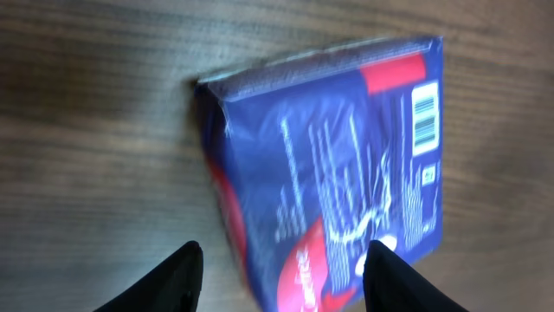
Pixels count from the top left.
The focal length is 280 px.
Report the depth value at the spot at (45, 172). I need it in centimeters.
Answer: 12.4 centimeters
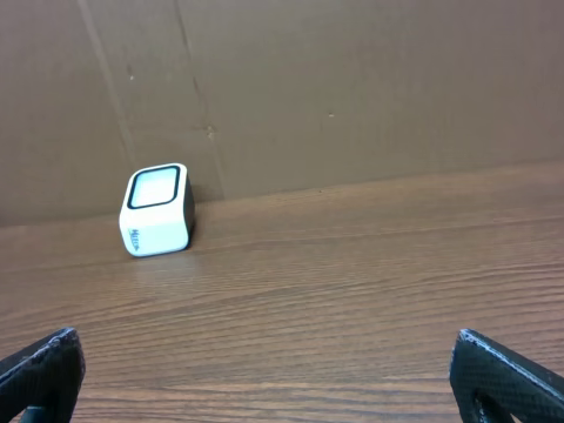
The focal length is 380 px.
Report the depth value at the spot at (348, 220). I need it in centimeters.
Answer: 51.5 centimeters
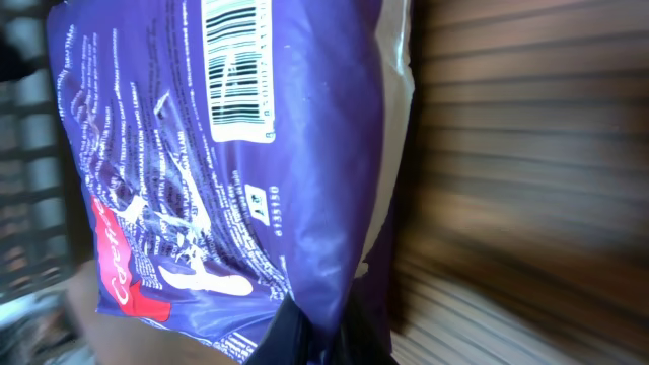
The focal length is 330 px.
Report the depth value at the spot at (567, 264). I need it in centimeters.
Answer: 7.8 centimeters
